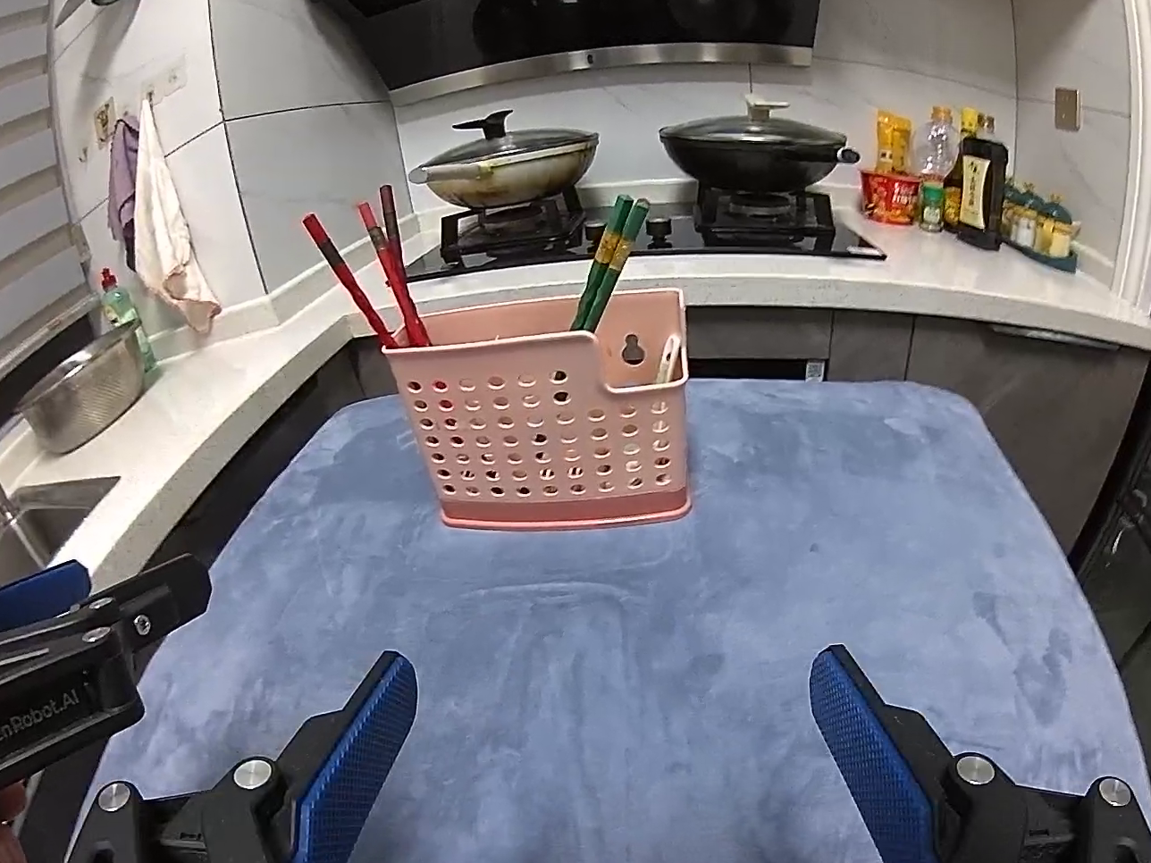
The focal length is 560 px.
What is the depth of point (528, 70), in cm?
86.1
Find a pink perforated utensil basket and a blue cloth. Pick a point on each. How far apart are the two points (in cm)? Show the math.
Pink perforated utensil basket: at (539, 424), depth ≈ 34.0 cm
Blue cloth: at (613, 856), depth ≈ 22.2 cm
Gap across the image ≈ 21.9 cm
Depth gap = 34.0 − 22.2 = 11.8 cm
Total distance = √(gap across the image² + depth gap²) = √(21.9² + 11.8²) = 24.9 cm
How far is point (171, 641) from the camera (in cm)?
33.6
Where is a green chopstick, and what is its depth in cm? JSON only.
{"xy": [609, 243], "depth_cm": 26.4}
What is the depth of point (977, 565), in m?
0.32
